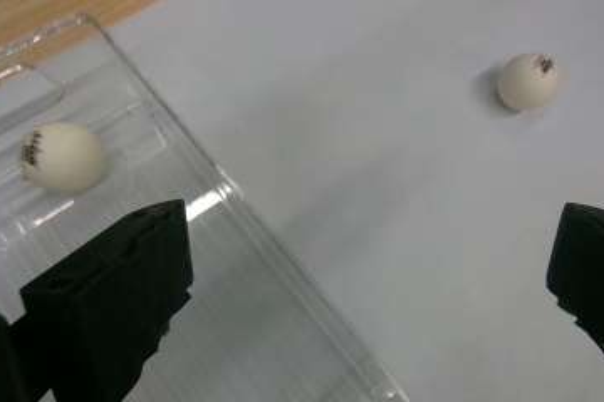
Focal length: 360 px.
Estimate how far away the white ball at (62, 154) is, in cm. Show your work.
Actual size ≈ 3.8 cm
Edges: (62, 123), (62, 191)
Size in the image = 191 - 123 = 68 px
Distance = focal length * actual size / size in the image = 360 * 3.8 / 68 = 20.1 cm
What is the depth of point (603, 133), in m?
0.282
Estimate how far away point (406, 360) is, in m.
0.220
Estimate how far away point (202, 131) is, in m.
0.241
